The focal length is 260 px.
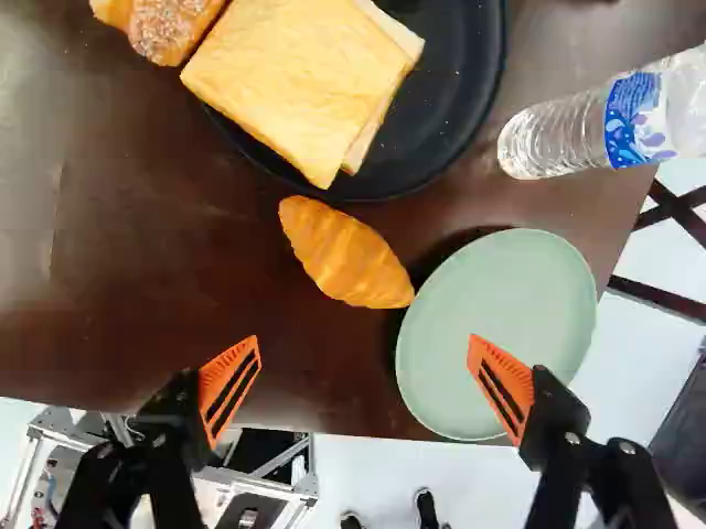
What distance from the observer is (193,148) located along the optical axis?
19.9 cm

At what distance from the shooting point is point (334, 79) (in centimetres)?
17.5

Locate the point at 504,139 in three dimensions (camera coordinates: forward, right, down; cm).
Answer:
(24.1, 13.1, -12.9)

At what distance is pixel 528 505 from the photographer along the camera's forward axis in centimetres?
176.8

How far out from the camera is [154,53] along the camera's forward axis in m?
0.144

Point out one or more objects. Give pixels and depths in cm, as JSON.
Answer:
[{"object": "croissant", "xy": [346, 252], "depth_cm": 20.4}, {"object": "empty plate", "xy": [507, 293], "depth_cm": 29.2}, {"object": "dark plate", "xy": [448, 121], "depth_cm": 22.9}, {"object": "worktop", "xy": [132, 252], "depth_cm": 20.7}]

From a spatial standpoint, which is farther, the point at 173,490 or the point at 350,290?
the point at 350,290

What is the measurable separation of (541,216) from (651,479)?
0.844 feet

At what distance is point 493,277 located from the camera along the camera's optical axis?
281 millimetres

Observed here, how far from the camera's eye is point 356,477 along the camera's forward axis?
4.444 ft

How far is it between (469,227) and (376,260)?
0.120 meters

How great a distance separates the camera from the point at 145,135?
0.189m

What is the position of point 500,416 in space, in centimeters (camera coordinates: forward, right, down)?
(13.9, 7.3, 7.3)

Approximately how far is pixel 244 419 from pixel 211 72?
0.294 metres

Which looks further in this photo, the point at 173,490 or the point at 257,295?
the point at 257,295

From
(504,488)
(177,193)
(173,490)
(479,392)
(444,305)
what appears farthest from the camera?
(504,488)

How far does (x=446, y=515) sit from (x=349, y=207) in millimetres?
2104

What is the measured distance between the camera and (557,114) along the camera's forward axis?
0.638ft
